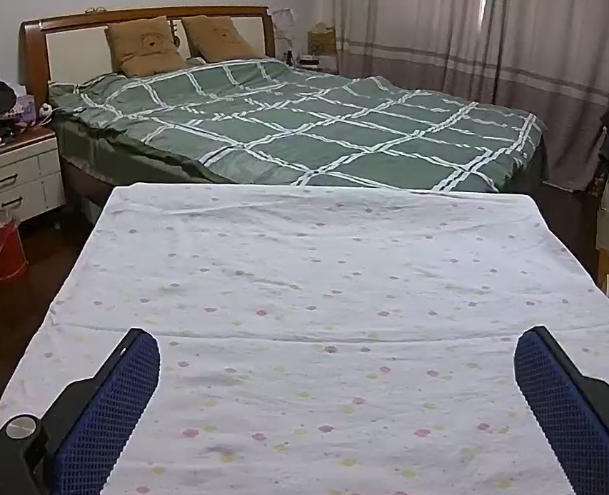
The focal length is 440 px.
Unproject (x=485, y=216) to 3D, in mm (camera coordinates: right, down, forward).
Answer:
(259, -42, 596)

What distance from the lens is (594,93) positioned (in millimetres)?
2426

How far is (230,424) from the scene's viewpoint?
0.304 meters

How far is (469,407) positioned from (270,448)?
15.9cm

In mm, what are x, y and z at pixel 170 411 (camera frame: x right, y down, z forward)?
(-103, 126, 310)

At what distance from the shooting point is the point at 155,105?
1905mm

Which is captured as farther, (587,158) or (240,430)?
(587,158)

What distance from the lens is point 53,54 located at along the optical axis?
1.873 metres

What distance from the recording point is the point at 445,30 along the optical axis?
9.537 feet

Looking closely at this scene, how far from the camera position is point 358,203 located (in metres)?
0.608

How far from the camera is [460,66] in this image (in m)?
2.946

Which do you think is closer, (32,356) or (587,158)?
(32,356)

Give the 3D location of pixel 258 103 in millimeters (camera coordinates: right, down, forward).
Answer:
(-223, -668, 1981)

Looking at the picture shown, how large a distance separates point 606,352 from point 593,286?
13.0 cm

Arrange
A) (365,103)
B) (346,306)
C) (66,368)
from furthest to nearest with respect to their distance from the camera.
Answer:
(365,103)
(346,306)
(66,368)

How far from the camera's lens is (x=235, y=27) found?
2.800 meters

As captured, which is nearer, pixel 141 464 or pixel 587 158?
pixel 141 464

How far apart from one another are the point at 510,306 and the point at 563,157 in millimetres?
2858

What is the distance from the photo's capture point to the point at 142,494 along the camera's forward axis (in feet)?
0.802

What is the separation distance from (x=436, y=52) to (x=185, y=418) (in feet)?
10.903

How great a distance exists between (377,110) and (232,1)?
1629mm

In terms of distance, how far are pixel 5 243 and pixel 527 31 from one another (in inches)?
132.33

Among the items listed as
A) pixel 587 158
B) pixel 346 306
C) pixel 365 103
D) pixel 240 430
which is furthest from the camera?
pixel 587 158
